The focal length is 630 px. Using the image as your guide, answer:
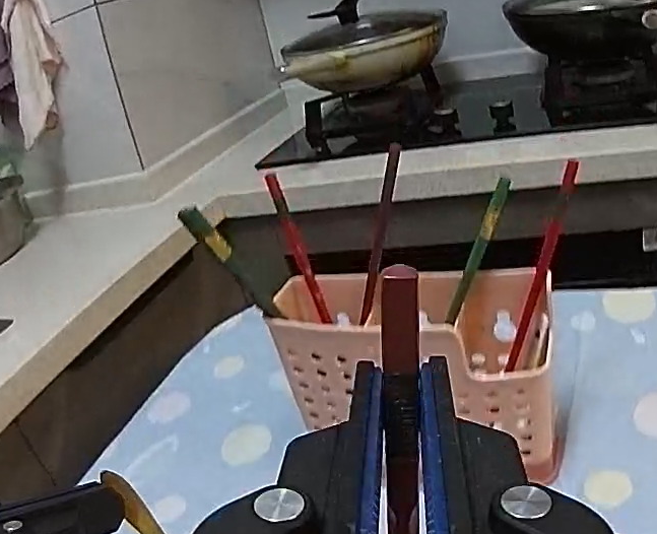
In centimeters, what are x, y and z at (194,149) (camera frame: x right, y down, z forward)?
(-26.2, -22.2, 118.5)

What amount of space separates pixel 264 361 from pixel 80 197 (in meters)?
0.68

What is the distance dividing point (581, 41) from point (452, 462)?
0.99 meters

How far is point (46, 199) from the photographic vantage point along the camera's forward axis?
117.5 cm

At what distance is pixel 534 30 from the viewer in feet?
3.12

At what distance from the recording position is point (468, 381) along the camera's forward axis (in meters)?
0.38

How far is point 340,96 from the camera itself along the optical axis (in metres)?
1.25

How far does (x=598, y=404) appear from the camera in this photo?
0.46m

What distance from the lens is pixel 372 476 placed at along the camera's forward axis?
0.287ft

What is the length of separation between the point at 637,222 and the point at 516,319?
0.51 m

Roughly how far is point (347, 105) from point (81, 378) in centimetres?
72.7

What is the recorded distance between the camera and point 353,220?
3.141ft

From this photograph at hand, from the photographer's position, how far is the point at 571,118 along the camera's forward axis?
912 millimetres

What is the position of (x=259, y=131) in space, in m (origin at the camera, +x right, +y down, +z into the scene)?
(-0.156, -0.297, 1.367)

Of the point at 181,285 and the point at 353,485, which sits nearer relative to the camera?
the point at 353,485

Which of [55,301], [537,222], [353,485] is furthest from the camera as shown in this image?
[537,222]

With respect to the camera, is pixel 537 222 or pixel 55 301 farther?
pixel 537 222

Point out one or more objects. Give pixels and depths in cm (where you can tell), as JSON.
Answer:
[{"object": "gas stove", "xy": [493, 119], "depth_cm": 96.2}, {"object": "dark red chopstick", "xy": [401, 520]}]
